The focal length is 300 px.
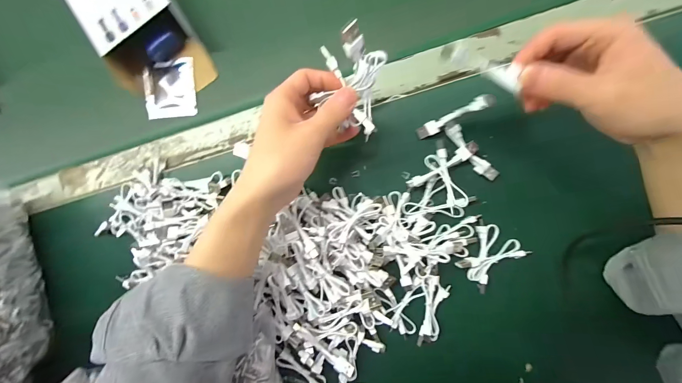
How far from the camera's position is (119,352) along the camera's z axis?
0.213 m

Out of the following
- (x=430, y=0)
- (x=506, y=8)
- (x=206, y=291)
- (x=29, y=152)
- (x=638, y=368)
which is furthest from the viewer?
(x=430, y=0)

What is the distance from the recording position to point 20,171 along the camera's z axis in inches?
17.49

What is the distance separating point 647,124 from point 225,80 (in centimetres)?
60.0

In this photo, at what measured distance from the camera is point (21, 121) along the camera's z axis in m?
0.442

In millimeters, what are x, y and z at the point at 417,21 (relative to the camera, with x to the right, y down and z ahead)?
(152, -339, 592)

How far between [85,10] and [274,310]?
396 millimetres

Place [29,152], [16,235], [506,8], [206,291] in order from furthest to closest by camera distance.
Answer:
1. [506,8]
2. [29,152]
3. [16,235]
4. [206,291]

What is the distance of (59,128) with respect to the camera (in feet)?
1.650

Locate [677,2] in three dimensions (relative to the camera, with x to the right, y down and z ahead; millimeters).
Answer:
(340, -191, 300)

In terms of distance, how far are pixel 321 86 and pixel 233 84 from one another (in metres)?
0.392

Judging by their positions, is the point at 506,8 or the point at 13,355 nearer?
the point at 13,355

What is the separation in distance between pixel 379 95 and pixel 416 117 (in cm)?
8.7

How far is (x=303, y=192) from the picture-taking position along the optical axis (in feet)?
1.122

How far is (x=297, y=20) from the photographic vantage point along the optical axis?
1.959ft

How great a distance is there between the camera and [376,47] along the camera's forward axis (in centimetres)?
62.9

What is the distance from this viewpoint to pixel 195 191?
353 mm

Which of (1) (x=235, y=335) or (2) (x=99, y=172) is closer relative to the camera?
(1) (x=235, y=335)

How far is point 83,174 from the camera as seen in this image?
0.381 m

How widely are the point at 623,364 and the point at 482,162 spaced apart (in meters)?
0.244

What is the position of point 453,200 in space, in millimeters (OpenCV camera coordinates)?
(113, 10, 300)

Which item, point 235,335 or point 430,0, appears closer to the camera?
point 235,335

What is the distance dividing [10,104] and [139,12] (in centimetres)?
28.4
